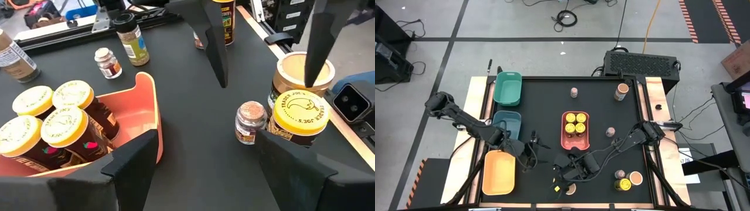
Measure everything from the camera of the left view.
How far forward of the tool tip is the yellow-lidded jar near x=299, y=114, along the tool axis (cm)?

Roughly 7.0 cm ahead of the tips.

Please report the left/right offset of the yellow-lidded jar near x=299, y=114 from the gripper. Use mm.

Best guess: 94 mm to the right.

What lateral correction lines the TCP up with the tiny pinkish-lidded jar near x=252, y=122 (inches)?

2.8 in to the right, more or less.

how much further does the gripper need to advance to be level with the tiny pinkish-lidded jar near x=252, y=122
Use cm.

12.6 cm from the fingertips.

